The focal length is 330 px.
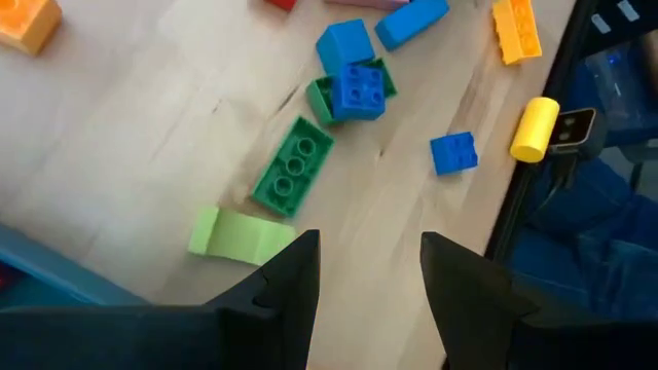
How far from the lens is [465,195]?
31.2cm

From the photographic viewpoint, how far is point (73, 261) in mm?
191

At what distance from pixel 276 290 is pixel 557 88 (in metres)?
0.429

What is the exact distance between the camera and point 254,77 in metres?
0.241

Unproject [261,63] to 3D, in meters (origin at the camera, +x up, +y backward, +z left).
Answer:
(0.092, -0.244, 0.052)

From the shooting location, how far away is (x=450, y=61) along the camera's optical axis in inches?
12.48

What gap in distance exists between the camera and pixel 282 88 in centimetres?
24.9

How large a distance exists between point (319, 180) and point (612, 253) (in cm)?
58.7

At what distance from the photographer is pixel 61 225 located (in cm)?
19.0

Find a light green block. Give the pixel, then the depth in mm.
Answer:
(239,235), 217 mm

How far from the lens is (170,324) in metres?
0.035

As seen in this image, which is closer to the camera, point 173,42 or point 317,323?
point 173,42

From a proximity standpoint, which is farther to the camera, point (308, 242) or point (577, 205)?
point (577, 205)

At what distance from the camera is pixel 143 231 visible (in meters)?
0.206

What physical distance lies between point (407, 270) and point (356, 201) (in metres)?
0.075

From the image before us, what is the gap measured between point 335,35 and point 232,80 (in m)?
0.080

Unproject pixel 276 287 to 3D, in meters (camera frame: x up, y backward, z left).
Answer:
(-0.020, -0.067, 0.011)

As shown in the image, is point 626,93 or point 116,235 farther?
point 626,93
